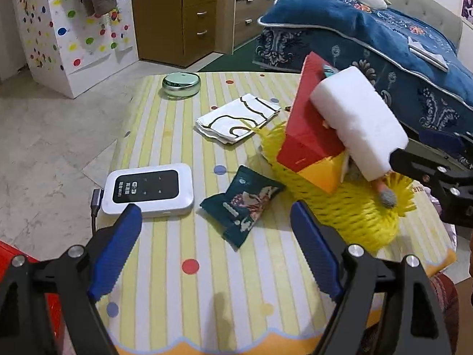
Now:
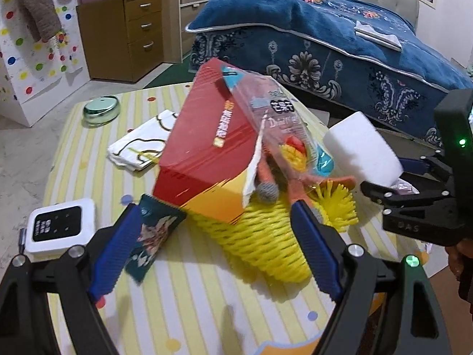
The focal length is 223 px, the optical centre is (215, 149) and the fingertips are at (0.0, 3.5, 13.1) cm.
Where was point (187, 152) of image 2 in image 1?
[305, 126]
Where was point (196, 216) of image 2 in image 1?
[296, 188]
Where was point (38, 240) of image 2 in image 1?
[121, 201]
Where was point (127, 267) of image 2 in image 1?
[225, 233]
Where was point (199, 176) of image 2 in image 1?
[314, 148]
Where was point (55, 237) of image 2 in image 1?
[144, 199]
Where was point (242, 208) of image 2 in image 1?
[339, 183]
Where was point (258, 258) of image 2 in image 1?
[346, 228]
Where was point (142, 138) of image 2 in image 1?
[230, 115]
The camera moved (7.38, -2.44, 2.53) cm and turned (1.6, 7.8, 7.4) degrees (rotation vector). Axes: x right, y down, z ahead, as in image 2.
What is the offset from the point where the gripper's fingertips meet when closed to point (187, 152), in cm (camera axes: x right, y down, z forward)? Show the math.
Match in image 1: (305, 126)
Lens distortion: too large to triangulate
Estimated depth ≈ 17.0 cm
Right of the camera = (x − centre x) × depth ÷ focal length = (187 − 215) × 17.0 ÷ 223 = -2.1 cm
Down from the camera = (y − centre y) × depth ÷ focal length = (152 − 149) × 17.0 ÷ 223 = 0.2 cm
From the fingertips = (right, down, depth) − fingertips = (-2.1, 0.2, 17.0) − (0.0, 3.5, 13.1) = (-2.1, -3.3, 3.9) cm
Between the fingers? no
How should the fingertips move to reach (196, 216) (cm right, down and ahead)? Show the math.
Match in image 1: (296, 188)
Lens distortion: too large to triangulate
Estimated depth ≈ 19.4 cm
Right of the camera ≈ -1.7 cm
Down from the camera ≈ 6.1 cm
From the fingertips = (right, down, depth) − fingertips = (-1.7, 6.1, 19.4) − (0.0, 3.5, 13.1) = (-1.7, 2.6, 6.3) cm
Between the fingers? no
